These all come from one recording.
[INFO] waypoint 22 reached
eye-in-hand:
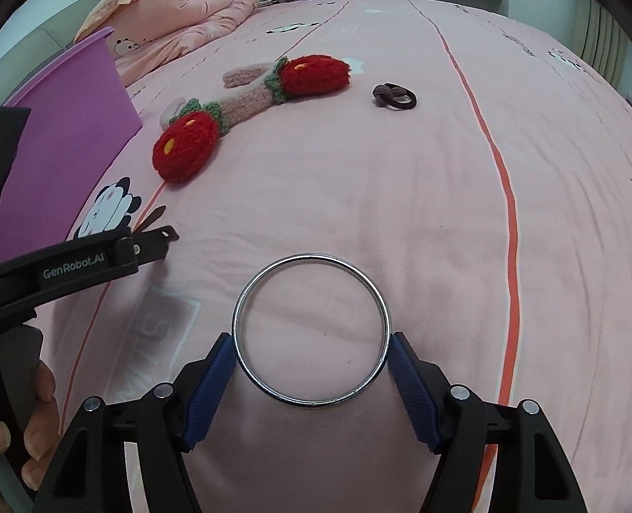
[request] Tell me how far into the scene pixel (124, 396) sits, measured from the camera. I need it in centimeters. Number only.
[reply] 10.9
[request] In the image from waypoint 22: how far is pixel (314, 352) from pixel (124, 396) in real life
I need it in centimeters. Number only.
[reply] 11.8
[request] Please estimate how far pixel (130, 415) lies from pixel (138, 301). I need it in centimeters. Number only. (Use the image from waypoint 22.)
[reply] 9.9
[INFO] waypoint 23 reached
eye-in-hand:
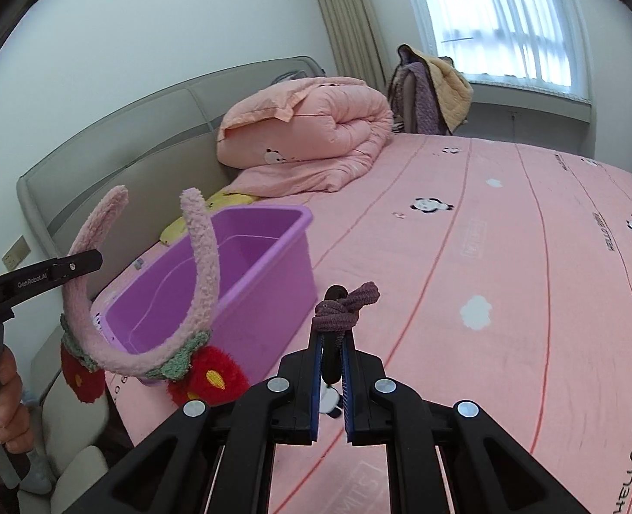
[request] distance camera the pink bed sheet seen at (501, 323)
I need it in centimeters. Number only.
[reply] 35.1
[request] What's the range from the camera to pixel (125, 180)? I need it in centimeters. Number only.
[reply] 85.4
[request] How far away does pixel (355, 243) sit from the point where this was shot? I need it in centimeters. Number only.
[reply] 64.7
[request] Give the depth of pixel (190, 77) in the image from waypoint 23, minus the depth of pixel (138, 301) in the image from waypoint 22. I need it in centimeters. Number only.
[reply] 99.1
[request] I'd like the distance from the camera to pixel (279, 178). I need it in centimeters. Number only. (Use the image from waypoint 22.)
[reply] 16.6
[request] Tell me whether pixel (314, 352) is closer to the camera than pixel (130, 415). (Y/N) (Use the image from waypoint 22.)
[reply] N
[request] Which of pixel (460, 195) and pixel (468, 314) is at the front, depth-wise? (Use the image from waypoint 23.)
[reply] pixel (468, 314)
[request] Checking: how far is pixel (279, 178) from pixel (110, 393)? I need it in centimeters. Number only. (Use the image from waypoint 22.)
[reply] 17.8
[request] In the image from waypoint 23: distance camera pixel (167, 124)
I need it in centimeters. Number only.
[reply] 96.4
